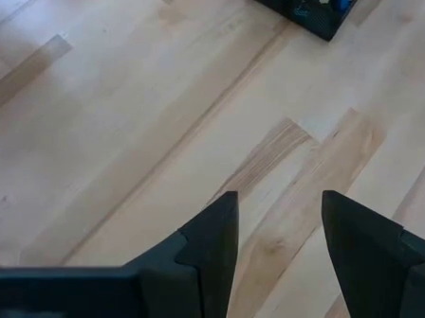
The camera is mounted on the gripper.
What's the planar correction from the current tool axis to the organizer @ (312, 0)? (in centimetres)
Right by 5.0 cm and up by 9.4 cm.
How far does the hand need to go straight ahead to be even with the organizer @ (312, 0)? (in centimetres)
25.1 cm.
